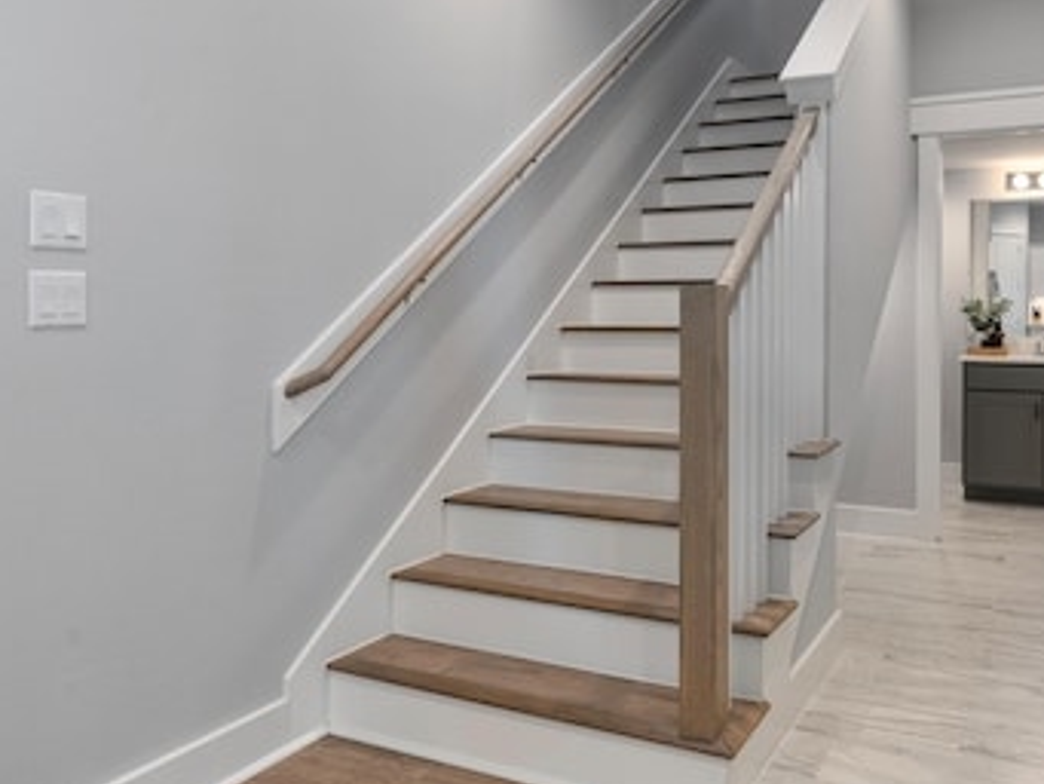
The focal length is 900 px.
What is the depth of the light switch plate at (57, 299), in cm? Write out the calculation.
Edge pixels: (26, 299), (88, 299)
Actual span ≈ 11.9 cm
Span in the image = 88 - 26 = 62 px
Depth = focal length · actual span / span in the image = 900 · 11.9 / 62 = 172.7 cm
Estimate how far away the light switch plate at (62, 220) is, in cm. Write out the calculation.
Edge pixels: (57, 191), (57, 250)
Actual span ≈ 11.4 cm
Span in the image = 250 - 191 = 59 px
Depth = focal length · actual span / span in the image = 900 · 11.4 / 59 = 173.9 cm
